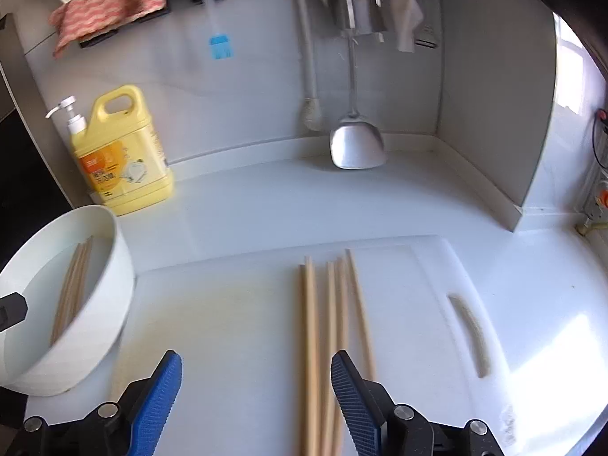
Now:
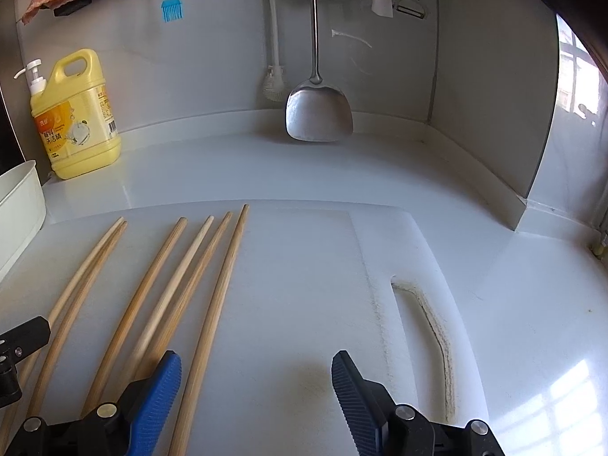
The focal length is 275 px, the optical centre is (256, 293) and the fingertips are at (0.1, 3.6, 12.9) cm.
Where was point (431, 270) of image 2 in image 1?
[466, 283]
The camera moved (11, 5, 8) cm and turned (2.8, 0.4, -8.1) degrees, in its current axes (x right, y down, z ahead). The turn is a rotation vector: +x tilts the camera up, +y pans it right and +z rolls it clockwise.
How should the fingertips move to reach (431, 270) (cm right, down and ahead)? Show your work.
Same point in image 1: (466, 283)
Lens distortion: too large to triangulate
Depth ≈ 16.3 cm
Right of the camera ≈ 12.1 cm
Down from the camera ≈ -1.6 cm
From the fingertips = (right, down, depth) − fingertips = (12.1, -1.6, 16.3) − (0.1, 3.6, 12.9) = (12.0, -5.2, 3.4) cm
Between the fingers? no
